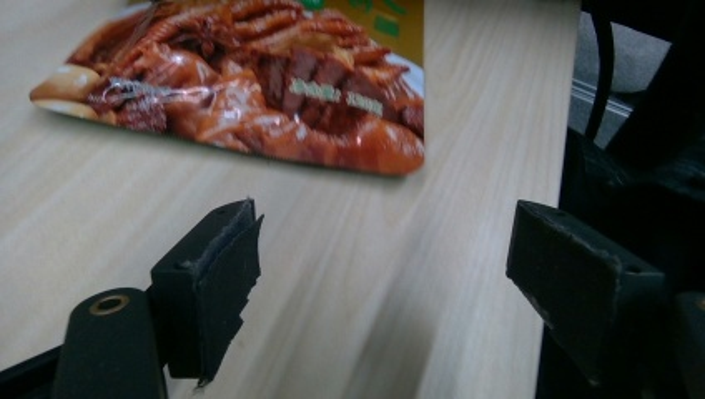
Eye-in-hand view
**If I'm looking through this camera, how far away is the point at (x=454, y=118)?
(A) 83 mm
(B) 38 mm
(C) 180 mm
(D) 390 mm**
(C) 180 mm

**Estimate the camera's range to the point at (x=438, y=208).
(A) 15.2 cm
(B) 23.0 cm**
(A) 15.2 cm

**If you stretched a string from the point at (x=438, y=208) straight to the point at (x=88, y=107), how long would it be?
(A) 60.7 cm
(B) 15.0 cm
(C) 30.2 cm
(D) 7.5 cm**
(B) 15.0 cm

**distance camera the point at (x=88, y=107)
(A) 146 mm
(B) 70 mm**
(A) 146 mm

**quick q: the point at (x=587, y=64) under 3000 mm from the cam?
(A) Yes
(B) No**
(A) Yes

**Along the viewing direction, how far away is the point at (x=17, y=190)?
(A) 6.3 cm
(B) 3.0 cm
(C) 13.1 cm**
(C) 13.1 cm

